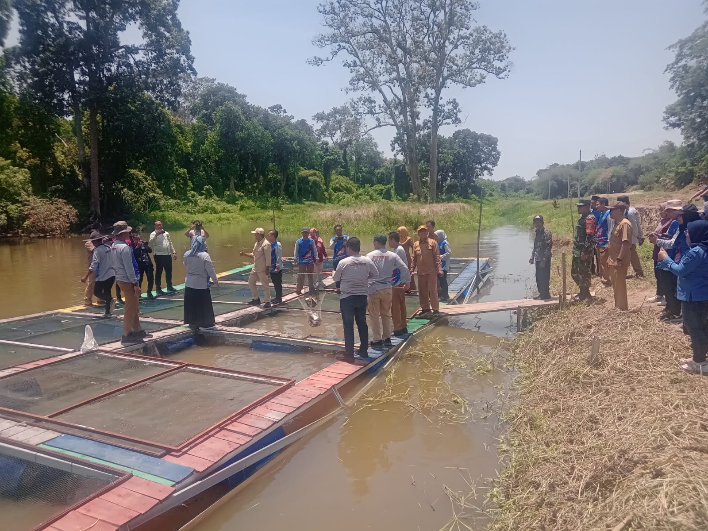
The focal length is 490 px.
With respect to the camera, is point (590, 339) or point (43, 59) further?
point (43, 59)

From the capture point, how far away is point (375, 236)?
6715 millimetres

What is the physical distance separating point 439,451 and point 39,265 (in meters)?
16.8

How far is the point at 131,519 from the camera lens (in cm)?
304

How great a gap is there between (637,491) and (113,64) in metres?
30.5

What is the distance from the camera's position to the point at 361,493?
13.0ft

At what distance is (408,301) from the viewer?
380 inches

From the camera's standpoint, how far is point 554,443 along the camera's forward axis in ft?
12.7

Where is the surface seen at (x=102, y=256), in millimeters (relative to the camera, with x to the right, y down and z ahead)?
(-4160, -150, 8156)

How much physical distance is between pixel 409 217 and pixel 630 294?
1827cm

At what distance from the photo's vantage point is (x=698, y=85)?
78.0 ft

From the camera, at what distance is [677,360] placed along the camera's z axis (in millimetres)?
4621

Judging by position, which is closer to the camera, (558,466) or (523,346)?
(558,466)

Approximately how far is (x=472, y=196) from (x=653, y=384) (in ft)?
162

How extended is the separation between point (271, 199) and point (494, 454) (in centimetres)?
3971

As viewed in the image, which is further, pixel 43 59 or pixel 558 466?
pixel 43 59

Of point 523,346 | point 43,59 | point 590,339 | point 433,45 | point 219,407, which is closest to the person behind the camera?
point 219,407

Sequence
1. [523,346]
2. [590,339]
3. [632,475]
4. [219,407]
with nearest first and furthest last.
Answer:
[632,475], [219,407], [590,339], [523,346]

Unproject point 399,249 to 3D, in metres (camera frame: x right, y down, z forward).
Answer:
(0.69, -0.24, 7.44)

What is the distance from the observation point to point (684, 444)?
308cm

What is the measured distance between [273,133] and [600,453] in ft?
143

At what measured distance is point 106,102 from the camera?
2602 centimetres

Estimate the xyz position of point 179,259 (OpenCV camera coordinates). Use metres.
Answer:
(-6.47, -0.22, 18.27)
